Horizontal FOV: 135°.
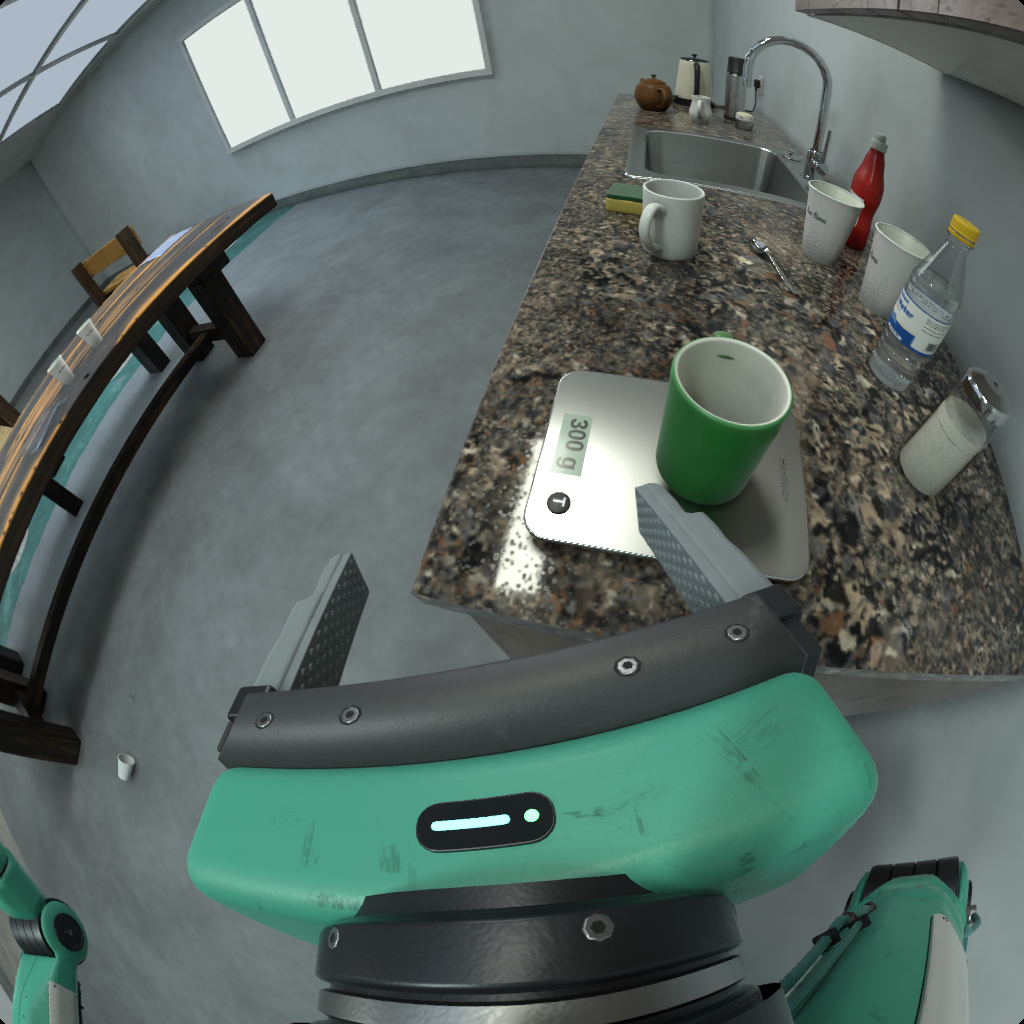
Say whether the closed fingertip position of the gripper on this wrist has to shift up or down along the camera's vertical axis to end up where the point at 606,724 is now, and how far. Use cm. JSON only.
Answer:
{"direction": "down", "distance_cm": 2.0}

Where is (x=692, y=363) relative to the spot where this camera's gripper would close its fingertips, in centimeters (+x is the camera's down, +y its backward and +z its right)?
(-11.2, -9.9, 12.8)

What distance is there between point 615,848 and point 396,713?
0.144 ft

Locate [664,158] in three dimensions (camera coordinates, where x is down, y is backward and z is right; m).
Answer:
(-1.023, -0.910, 0.442)

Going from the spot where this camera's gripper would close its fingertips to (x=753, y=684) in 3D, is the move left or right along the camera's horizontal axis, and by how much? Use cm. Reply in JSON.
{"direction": "right", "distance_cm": 4.5}

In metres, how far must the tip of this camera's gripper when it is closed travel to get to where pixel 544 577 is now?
0.15

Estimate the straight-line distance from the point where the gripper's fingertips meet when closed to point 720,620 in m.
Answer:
0.10

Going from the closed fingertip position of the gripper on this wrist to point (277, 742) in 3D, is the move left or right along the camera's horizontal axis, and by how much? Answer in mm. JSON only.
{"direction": "left", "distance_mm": 38}

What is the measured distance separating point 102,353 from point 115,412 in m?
1.75

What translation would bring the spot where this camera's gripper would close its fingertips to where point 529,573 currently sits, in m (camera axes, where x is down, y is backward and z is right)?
(0.033, -0.148, 0.019)

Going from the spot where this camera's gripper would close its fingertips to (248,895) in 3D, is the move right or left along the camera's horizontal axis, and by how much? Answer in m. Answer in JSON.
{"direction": "left", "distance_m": 0.033}

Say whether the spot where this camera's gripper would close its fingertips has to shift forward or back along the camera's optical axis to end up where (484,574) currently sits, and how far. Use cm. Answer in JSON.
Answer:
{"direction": "forward", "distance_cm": 15.3}

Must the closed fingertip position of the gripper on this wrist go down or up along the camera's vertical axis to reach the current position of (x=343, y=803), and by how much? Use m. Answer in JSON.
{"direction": "down", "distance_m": 0.033}

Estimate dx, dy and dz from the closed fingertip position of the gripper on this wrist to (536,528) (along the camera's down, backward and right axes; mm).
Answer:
(0, -144, 24)

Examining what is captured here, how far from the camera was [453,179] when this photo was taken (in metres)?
2.97

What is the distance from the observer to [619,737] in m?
0.06

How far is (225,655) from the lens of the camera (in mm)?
1261

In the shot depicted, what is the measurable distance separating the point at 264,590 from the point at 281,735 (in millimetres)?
1563

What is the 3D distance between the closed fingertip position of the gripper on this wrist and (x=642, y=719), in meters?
0.11

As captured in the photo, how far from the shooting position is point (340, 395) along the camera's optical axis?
1760mm
